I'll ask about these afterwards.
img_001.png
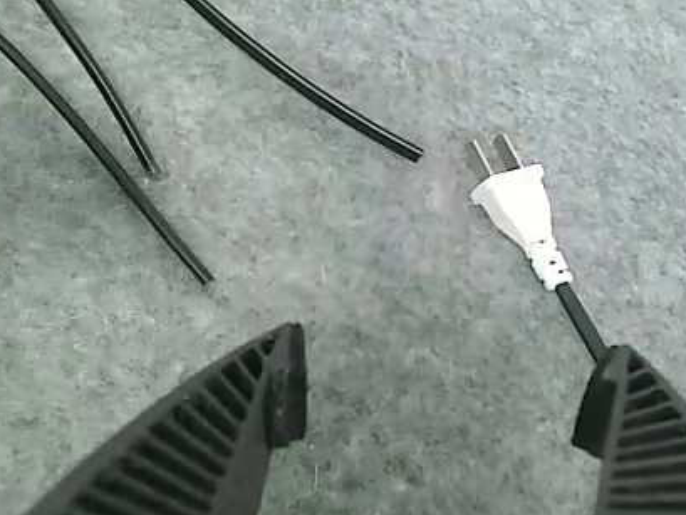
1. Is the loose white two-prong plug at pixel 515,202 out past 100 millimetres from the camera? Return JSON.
{"estimate": true}
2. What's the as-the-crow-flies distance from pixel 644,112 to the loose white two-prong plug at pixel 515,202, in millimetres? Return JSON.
{"estimate_mm": 95}
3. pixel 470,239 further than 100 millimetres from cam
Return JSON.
{"estimate": true}
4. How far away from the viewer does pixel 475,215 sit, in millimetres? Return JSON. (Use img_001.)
{"estimate_mm": 237}
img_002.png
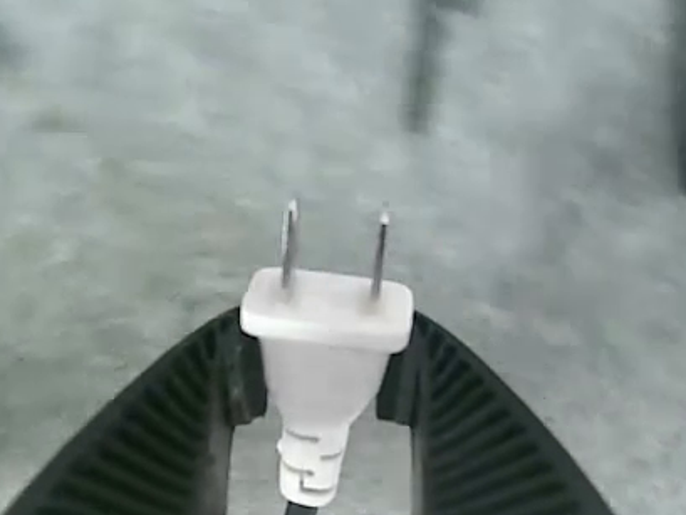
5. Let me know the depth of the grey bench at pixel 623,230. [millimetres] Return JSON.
{"estimate_mm": 222}
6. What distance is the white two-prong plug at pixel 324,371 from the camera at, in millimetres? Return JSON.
{"estimate_mm": 118}
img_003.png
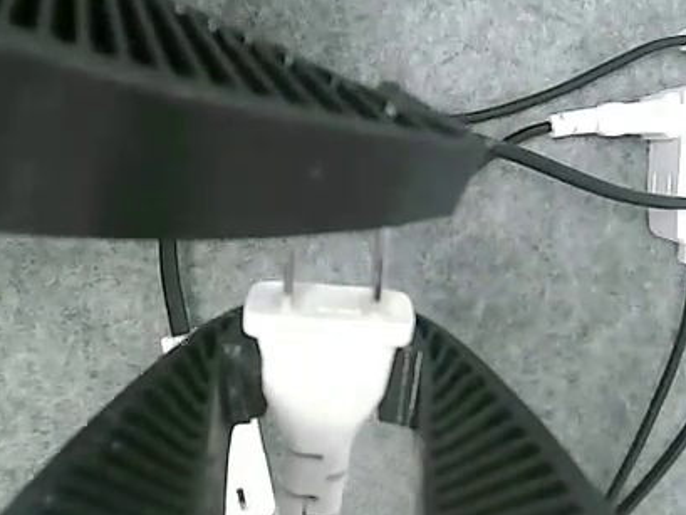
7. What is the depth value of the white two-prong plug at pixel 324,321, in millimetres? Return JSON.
{"estimate_mm": 115}
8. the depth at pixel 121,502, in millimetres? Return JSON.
{"estimate_mm": 87}
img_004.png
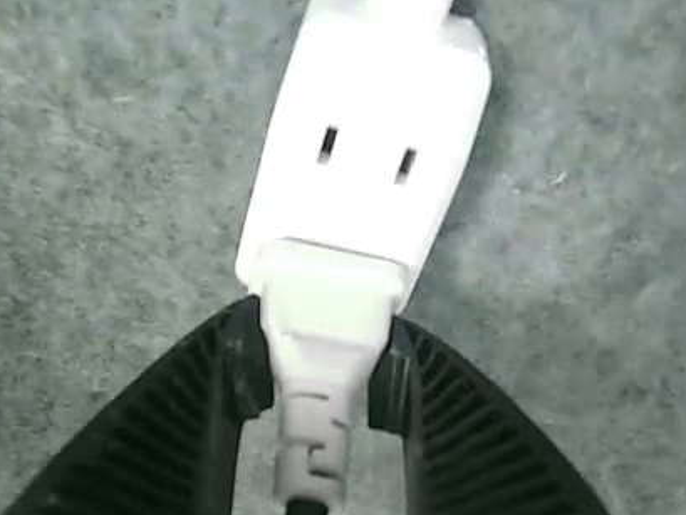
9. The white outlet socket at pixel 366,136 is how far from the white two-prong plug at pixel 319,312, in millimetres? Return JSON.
{"estimate_mm": 28}
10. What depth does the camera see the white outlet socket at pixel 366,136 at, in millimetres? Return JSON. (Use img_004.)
{"estimate_mm": 108}
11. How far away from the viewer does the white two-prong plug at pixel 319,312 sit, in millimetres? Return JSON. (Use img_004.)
{"estimate_mm": 117}
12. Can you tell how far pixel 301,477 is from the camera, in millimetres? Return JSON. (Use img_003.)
{"estimate_mm": 122}
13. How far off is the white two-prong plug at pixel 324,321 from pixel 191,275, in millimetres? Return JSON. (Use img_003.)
{"estimate_mm": 119}
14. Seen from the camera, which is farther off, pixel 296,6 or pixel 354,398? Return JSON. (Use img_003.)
{"estimate": "pixel 296,6"}
